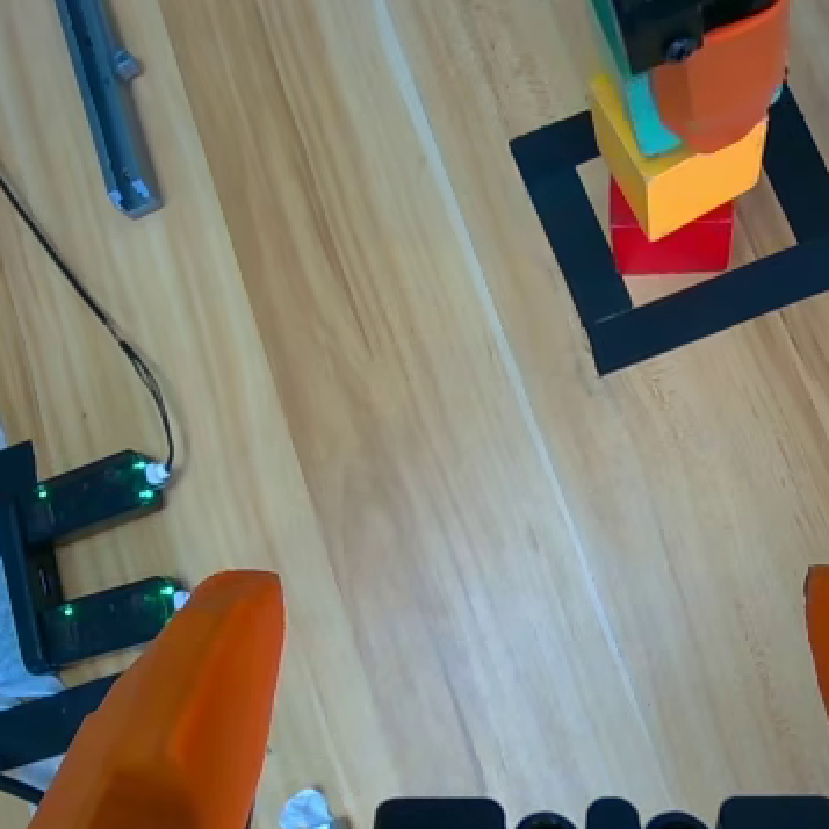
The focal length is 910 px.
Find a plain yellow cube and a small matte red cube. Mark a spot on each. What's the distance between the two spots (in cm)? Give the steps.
Plain yellow cube: at (679, 186), depth ≈ 26.6 cm
Small matte red cube: at (700, 249), depth ≈ 32.0 cm
Gap across the image ≈ 1.7 cm
Depth gap = 32.0 - 26.6 = 5.4 cm
Total distance = √(gap across the image² + depth gap²) = √(1.7² + 5.4²) = 5.7 cm
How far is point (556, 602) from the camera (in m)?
0.328
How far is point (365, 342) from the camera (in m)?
0.353
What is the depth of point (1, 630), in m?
0.348
